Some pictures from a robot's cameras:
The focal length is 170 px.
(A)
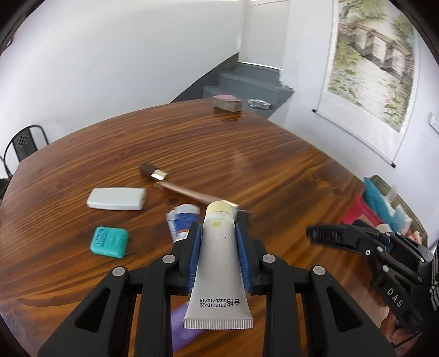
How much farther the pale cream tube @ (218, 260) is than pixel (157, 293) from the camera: 4 cm.
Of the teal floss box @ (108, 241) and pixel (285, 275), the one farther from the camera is the teal floss box @ (108, 241).
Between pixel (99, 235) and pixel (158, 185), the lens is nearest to pixel (99, 235).
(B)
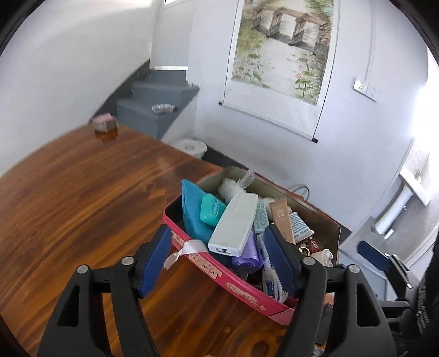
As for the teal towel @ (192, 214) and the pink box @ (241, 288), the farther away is the teal towel.
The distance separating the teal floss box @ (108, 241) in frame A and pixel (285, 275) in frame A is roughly 20 cm.
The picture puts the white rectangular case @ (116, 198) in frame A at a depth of 23 cm.
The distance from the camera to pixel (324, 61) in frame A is 83 cm.
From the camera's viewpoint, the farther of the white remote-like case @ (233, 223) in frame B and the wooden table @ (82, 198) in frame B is the wooden table.
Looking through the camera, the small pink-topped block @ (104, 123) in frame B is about 50 cm away.
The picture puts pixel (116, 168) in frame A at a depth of 31 cm.
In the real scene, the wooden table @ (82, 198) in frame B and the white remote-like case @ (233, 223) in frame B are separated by 32 cm, point to point.
